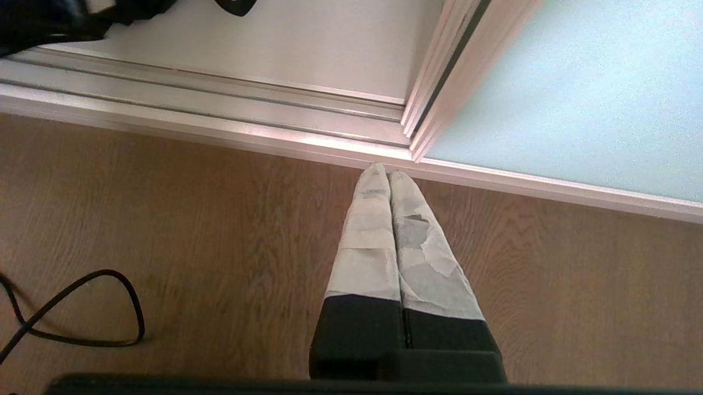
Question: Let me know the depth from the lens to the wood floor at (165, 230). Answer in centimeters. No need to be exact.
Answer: 63 cm

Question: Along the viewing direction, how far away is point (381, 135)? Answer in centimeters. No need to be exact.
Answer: 60 cm

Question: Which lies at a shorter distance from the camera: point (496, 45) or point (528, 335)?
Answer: Point (496, 45)

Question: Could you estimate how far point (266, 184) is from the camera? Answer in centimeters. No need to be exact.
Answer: 65 cm

